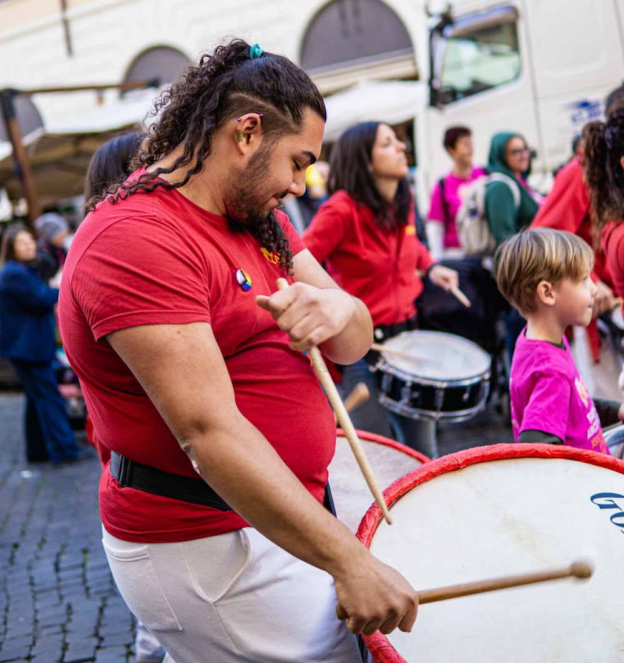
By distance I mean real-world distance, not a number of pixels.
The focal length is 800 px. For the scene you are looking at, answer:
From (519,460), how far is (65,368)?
20.0ft

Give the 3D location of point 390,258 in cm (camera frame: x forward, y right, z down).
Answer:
(398, 39, -36)

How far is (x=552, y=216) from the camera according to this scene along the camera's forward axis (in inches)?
140

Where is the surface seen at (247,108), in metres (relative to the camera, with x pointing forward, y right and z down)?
(1.56, -0.13, -0.44)

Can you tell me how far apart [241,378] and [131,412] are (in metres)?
0.22

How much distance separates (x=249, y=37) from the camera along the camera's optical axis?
1822mm

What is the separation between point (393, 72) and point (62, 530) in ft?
39.9

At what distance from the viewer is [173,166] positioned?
64.0 inches

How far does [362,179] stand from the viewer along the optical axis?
4.00 m

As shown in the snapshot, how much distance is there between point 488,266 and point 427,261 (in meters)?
1.05

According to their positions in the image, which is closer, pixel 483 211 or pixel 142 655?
pixel 142 655

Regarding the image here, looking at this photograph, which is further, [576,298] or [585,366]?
[585,366]

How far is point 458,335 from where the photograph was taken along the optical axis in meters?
5.12

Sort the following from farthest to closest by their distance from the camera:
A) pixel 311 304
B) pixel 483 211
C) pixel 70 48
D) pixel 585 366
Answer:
pixel 70 48 → pixel 483 211 → pixel 585 366 → pixel 311 304

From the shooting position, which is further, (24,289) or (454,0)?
(454,0)

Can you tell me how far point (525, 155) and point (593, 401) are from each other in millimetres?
3390

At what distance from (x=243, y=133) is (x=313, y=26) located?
50.5ft

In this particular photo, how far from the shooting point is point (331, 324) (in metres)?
1.46

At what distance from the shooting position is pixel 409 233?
4.12 meters

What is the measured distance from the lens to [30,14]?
1942cm

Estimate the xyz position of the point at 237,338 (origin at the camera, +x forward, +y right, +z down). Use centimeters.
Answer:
(156, -15, 1)

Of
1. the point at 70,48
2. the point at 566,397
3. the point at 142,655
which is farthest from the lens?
the point at 70,48

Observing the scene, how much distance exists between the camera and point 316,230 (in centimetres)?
389
